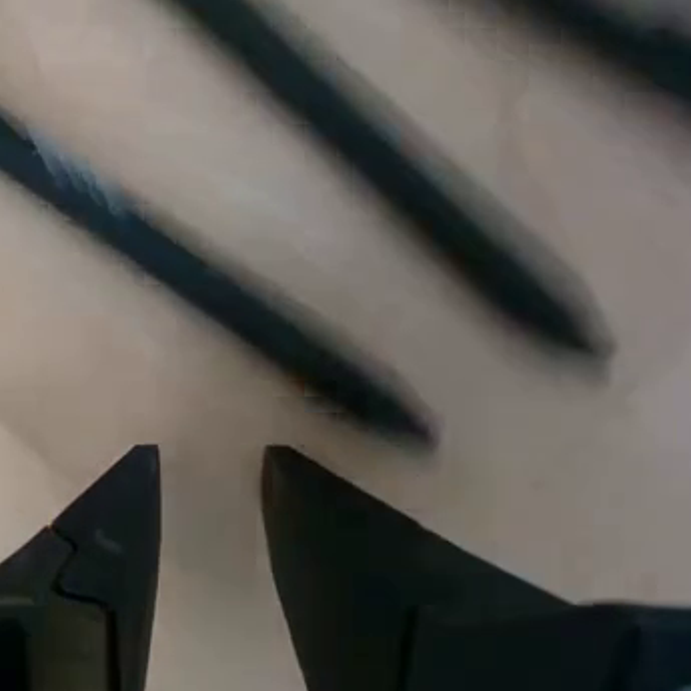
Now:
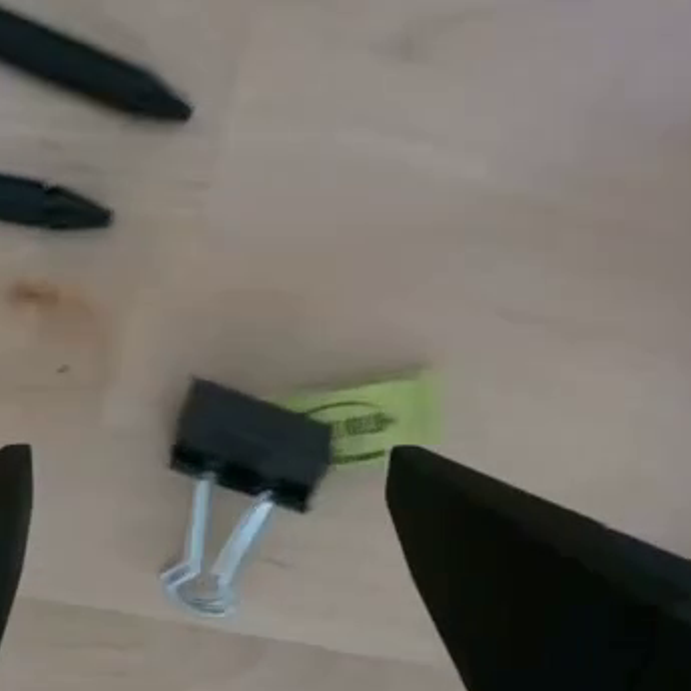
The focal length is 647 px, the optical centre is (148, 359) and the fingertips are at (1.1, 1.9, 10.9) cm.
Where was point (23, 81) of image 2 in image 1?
[399, 228]
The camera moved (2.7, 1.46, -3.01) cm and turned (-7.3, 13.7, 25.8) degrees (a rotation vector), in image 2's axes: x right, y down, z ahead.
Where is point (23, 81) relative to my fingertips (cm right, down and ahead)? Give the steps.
Match in image 1: (399, 228)
Lens distortion: small
Without the rotation = (399, 228) rotated by (7.3, -13.7, -25.8) degrees = (147, 88)
Disparity in x = 147 - 23 = 124 px
Pixels from centre = 147 - 148 = -1 px
Depth = (focal length × move right - pixels from centre × move ahead) / disparity = (647 × 2.7 - (-1) × (-3.01)) / 124 = (1746.9 - 3.01) / 124 = 1743.89 / 124 = 14.1 cm
Right of the camera = (x - centre x) × depth / focal length = (23 - 148) × 14.1 / 647 = -2.7 cm
Down from the camera = (y - centre y) × depth / focal length = (81 - 359) × 14.1 / 647 = -6.1 cm
Offset = (right, down, depth) - fingertips = (-2.7, -6.1, 14.1) - (1.1, 1.9, 10.9) = (-3.8, -8.0, 3.2) cm
Is that point where the fingertips would close? no
